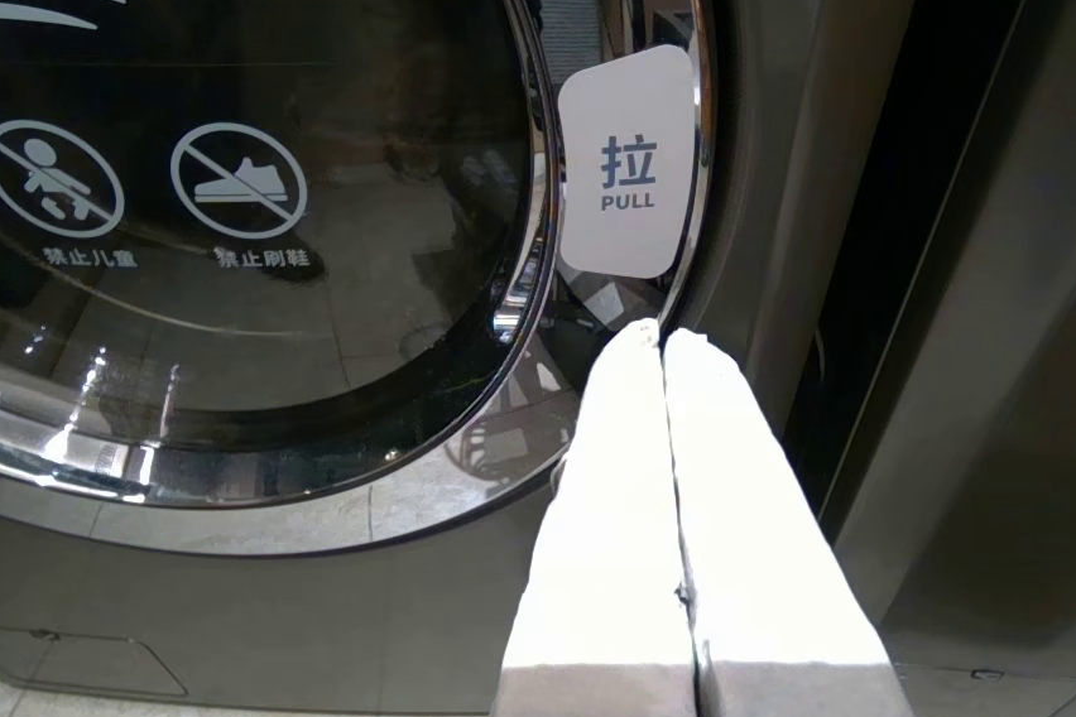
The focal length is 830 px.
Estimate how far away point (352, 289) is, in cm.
38.0
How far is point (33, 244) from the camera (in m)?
0.36
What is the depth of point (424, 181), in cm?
33.5
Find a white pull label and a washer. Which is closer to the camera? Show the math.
White pull label: pixel (627, 102), depth: about 30.2 cm
Washer: pixel (177, 424), depth: about 45.3 cm
Depths: 30.2 < 45.3
Closer: white pull label
